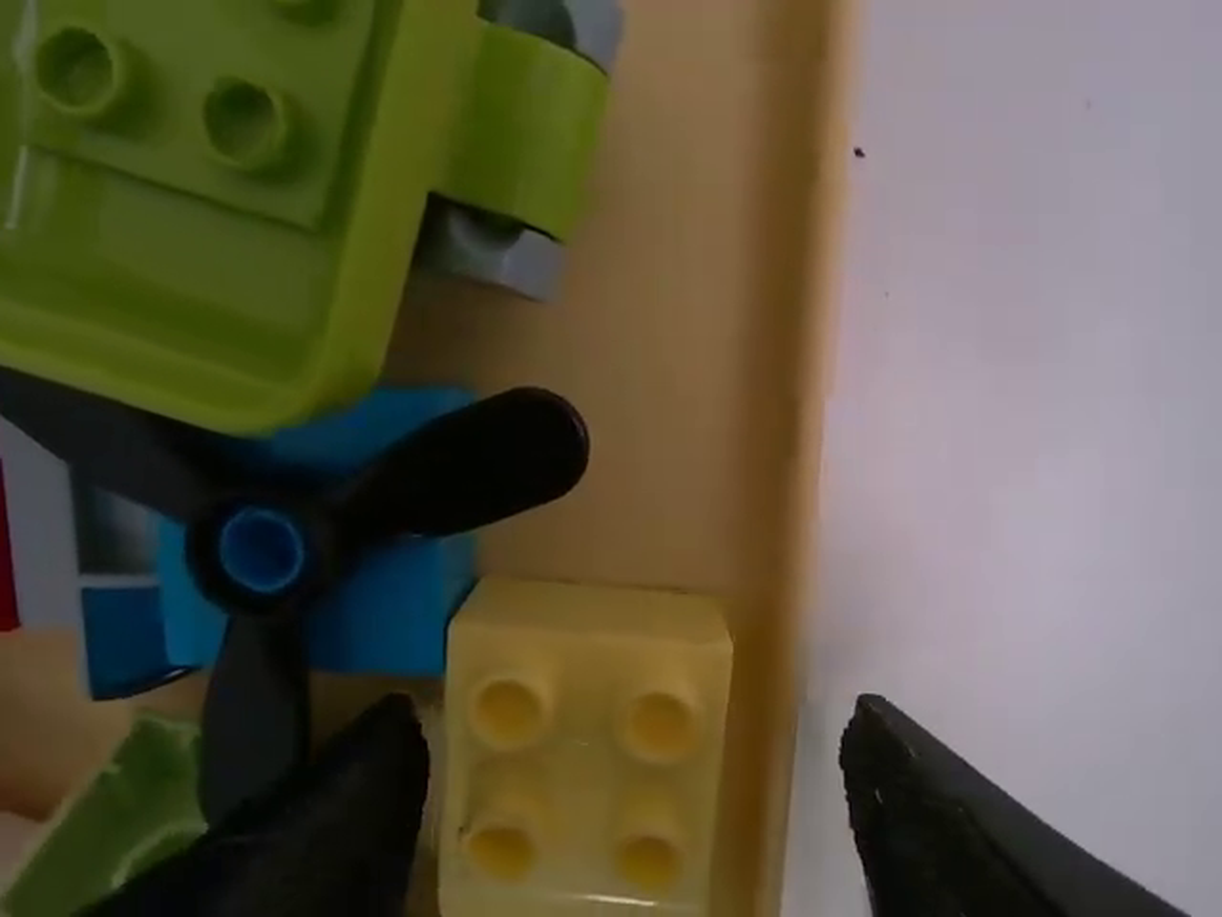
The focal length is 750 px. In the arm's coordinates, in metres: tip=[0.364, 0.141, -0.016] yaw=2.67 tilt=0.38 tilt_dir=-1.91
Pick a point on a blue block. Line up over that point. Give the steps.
Blue block: pixel (392, 608)
Spot straight below the gripper: (631, 736)
Offset right in the image ≈ -0.026 m
Offset up in the image ≈ 0.019 m
Image right, in the arm's axes = (cos(yaw), sin(yaw)) = (cos(2.67), sin(2.67)) = (-0.891, 0.454)
Image up, in the arm's axes = (-sin(yaw), cos(yaw)) = (-0.454, -0.891)
Move = offset right · image right + offset up · image up = -0.026 · (-0.891, 0.454) + 0.019 · (-0.454, -0.891) = (0.015, -0.029) m
New position = tip + move = (0.364, 0.141) + (0.015, -0.029) = (0.379, 0.112) m
Length of the move = √(0.015² + (-0.029)²) = 0.033 m
Lined up before the move (within 0.02 m)? 0.033 ≥ 0.02, so no
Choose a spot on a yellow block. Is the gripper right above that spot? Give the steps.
Yellow block: pixel (587, 747)
Spot straight below the gripper: (631, 736)
Offset right in the image ≈ -0.004 m
Offset up in the image ≈ 0.004 m
Image right, in the arm's axes = (cos(yaw), sin(yaw)) = (cos(2.67), sin(2.67)) = (-0.891, 0.454)
Image up, in the arm's axes = (-sin(yaw), cos(yaw)) = (-0.454, -0.891)
Move = offset right · image right + offset up · image up = -0.004 · (-0.891, 0.454) + 0.004 · (-0.454, -0.891) = (0.002, -0.005) m
New position = tip + move = (0.364, 0.141) + (0.002, -0.005) = (0.366, 0.136) m
Length of the move = √(0.002² + (-0.005)²) = 0.005 m
Lined up (within 0.02 m)? 0.005 < 0.02, so yes
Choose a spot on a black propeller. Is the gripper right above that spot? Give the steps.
Black propeller: pixel (461, 465)
Spot straight below the gripper: (631, 736)
Offset right in the image ≈ -0.016 m
Offset up in the image ≈ 0.036 m
Image right, in the arm's axes = (cos(yaw), sin(yaw)) = (cos(2.67), sin(2.67)) = (-0.891, 0.454)
Image up, in the arm's axes = (-sin(yaw), cos(yaw)) = (-0.454, -0.891)
Move = offset right · image right + offset up · image up = -0.016 · (-0.891, 0.454) + 0.036 · (-0.454, -0.891) = (-0.002, -0.039) m
New position = tip + move = (0.364, 0.141) + (-0.002, -0.039) = (0.362, 0.102) m
Length of the move = √((-0.002)² + (-0.039)²) = 0.039 m
Lined up (within 0.02 m)? 0.039 ≥ 0.02, so no
